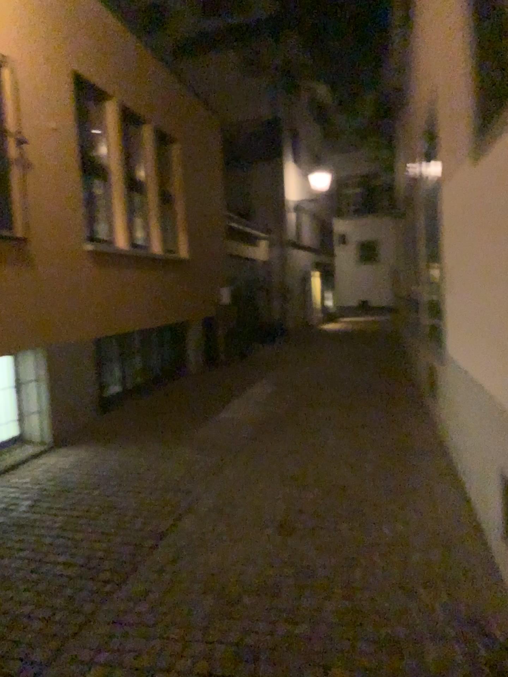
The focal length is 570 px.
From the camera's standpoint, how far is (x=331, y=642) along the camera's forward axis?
2.42 meters

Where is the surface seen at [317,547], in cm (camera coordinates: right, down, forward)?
(38, 126, 332)

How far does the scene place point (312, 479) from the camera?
14.8ft

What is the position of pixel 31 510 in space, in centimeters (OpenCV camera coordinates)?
(-158, 128, 408)

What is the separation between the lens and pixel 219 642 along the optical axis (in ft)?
8.20

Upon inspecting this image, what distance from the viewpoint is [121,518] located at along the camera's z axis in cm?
394

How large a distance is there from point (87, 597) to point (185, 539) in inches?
29.9

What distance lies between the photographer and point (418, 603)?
265 centimetres

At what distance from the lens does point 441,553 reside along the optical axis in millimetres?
3127

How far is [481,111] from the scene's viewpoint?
3.14 m

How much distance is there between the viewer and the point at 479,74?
3.12 m

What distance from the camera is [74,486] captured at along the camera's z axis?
4543 mm

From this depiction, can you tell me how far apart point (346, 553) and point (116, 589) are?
4.18 ft

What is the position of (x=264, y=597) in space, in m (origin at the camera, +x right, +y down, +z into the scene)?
(0.06, 1.32, 2.82)
